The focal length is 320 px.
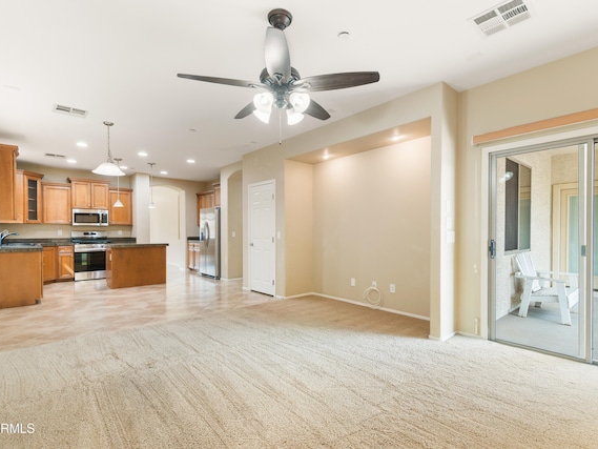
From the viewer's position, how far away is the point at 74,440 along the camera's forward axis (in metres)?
1.81

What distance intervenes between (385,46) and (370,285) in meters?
3.35

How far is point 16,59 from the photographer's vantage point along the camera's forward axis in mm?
2827

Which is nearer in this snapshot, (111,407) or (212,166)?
(111,407)

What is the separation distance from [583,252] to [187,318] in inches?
176

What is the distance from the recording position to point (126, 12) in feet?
7.33

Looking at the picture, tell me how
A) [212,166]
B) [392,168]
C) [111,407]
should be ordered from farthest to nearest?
1. [212,166]
2. [392,168]
3. [111,407]

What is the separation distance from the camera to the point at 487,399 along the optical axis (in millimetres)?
2262

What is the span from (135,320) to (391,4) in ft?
14.7

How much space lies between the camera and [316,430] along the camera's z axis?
1.91 m

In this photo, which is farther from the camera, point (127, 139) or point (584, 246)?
point (127, 139)

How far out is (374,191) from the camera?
490 cm

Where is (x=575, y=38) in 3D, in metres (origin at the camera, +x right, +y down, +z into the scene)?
(2.28, -1.53, 2.63)

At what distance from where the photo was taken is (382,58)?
2.92 metres

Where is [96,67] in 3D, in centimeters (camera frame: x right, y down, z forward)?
(-193, -149, 298)

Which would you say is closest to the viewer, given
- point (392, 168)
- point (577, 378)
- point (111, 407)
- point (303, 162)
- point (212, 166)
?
point (111, 407)

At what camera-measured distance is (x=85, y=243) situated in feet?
24.8

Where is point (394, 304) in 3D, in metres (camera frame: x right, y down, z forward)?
(1.40, 1.17, 4.63)

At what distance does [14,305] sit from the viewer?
493 centimetres

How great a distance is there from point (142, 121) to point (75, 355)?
3.07m

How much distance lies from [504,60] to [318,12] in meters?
1.91

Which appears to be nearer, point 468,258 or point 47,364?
point 47,364

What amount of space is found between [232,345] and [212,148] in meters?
3.86
